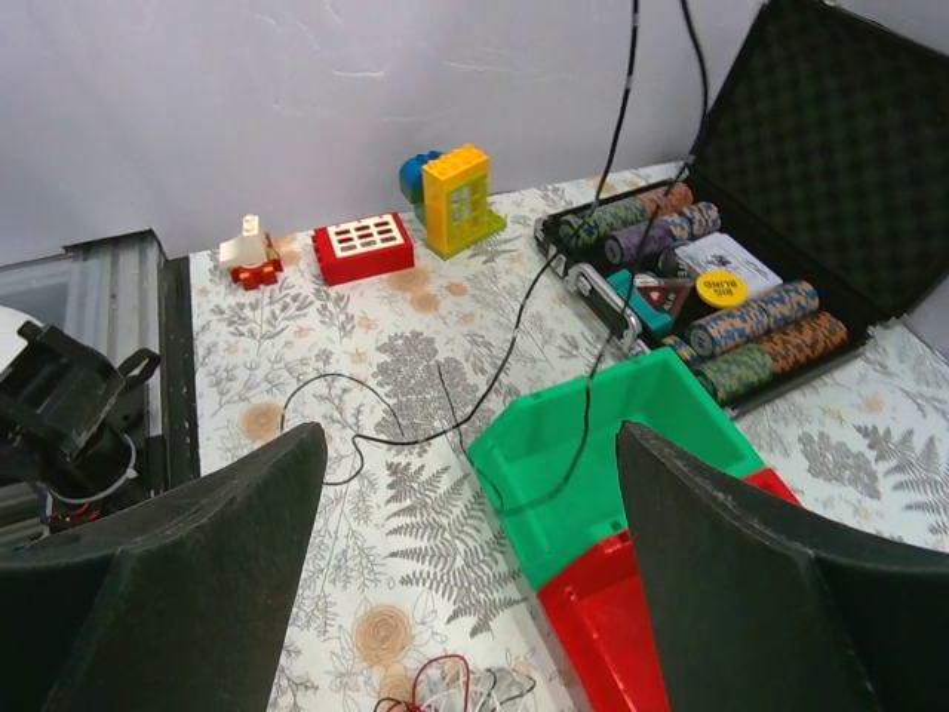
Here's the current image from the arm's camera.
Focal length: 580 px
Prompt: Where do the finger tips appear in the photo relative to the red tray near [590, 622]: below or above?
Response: above

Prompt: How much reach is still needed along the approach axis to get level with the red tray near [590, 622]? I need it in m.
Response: 0.030 m

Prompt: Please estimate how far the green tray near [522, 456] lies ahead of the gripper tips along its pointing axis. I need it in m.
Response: 0.173 m

